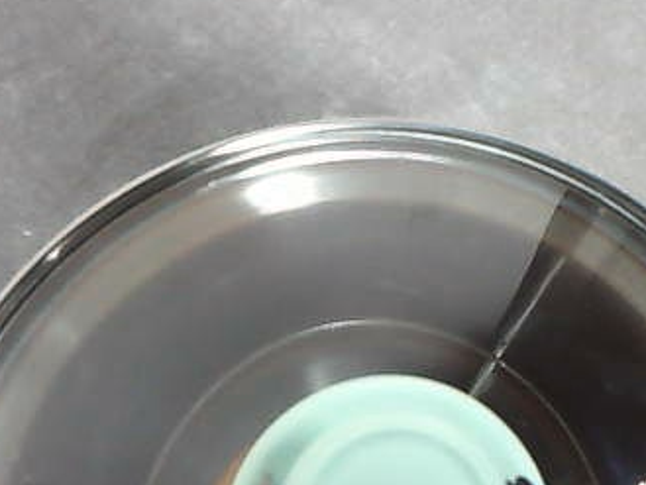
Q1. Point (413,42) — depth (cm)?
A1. 35.0

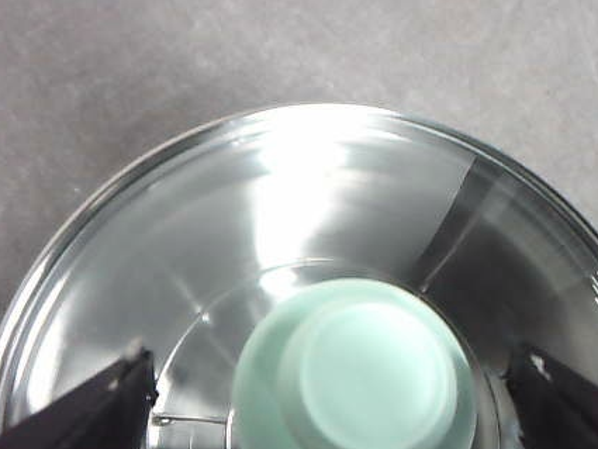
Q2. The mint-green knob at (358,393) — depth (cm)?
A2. 10.8

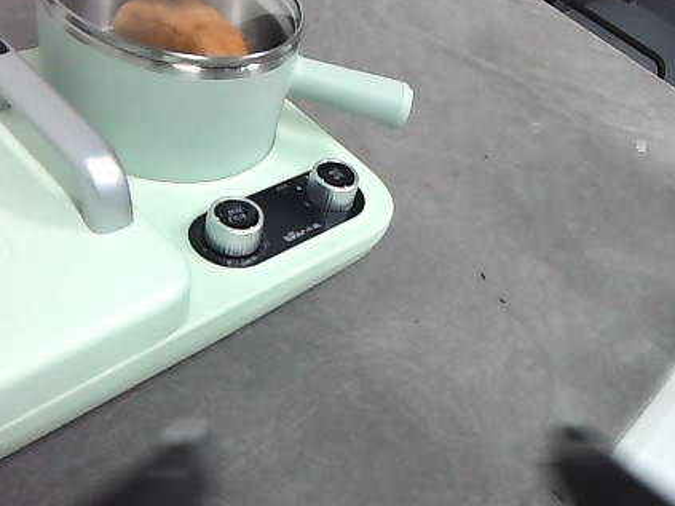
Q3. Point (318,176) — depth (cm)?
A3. 47.8

